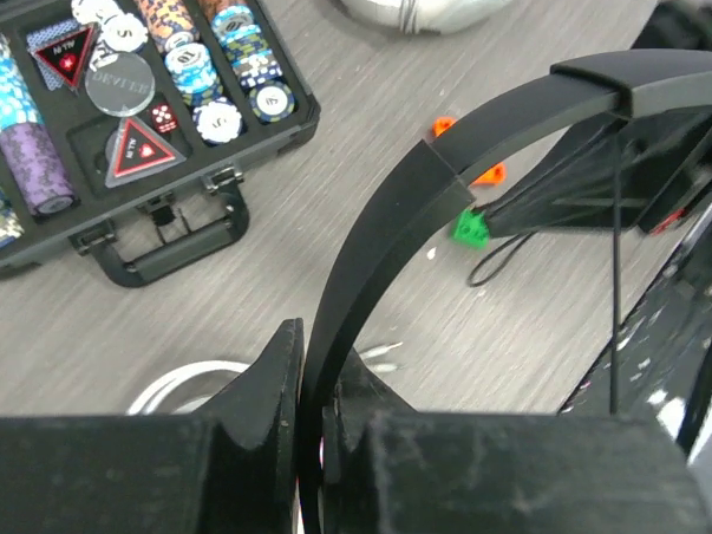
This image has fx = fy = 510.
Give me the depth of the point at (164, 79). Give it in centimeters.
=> 43.9cm
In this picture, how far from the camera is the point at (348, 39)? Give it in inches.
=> 21.0in
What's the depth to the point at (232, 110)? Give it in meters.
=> 0.449m
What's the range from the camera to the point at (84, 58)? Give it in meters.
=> 0.421m
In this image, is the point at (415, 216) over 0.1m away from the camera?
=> No
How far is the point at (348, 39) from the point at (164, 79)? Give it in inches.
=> 7.9in
